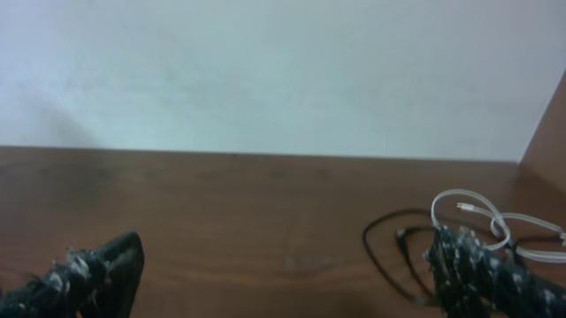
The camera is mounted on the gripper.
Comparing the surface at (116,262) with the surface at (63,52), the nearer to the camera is the surface at (116,262).
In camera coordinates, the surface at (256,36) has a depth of 53.8 centimeters.
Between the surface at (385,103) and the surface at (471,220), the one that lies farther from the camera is the surface at (385,103).
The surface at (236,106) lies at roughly 59.7 centimeters from the camera.
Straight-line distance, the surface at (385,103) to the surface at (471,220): 26.9 centimeters.
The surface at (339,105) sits 59.6 centimeters from the camera.
